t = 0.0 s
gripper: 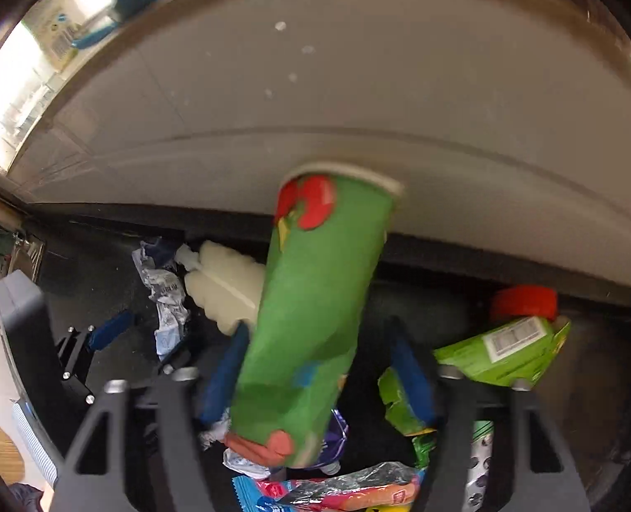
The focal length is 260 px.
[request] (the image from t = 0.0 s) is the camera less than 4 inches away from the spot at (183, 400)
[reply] Yes.
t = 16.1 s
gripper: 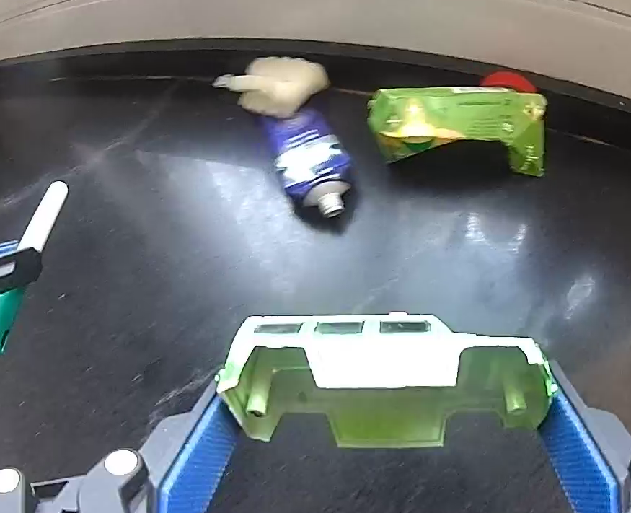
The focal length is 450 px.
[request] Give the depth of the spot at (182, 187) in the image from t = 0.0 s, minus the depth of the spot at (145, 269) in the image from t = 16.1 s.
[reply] -7.5 inches.
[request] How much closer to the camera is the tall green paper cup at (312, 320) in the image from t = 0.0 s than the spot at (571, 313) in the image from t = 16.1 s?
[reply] 6.4 inches.
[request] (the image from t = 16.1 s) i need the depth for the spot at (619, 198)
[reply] Roughly 10.6 inches.
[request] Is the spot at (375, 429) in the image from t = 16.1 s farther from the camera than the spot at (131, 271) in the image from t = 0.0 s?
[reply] No.
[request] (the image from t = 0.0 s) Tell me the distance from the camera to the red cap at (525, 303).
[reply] Roughly 4.4 inches.
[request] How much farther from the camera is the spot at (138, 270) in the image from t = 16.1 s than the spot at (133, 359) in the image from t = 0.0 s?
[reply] 5.5 inches.
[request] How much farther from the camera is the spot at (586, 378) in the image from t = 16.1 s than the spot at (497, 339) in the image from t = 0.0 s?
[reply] 4.2 inches.
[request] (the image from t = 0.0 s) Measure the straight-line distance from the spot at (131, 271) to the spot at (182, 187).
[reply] Roughly 6.0 inches.
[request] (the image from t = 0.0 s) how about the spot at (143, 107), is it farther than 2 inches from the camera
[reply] Yes.
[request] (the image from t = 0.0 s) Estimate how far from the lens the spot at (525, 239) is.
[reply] Roughly 3.6 inches.
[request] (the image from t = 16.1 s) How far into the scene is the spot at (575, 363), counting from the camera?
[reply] Roughly 8.8 inches.
